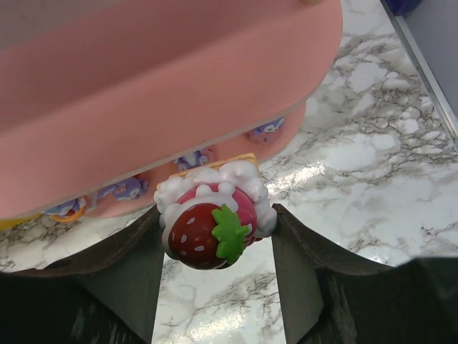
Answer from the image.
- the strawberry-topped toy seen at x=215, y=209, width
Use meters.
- Looks like 0.047 meters.
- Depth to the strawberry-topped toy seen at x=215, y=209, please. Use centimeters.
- About 9.8 centimeters.
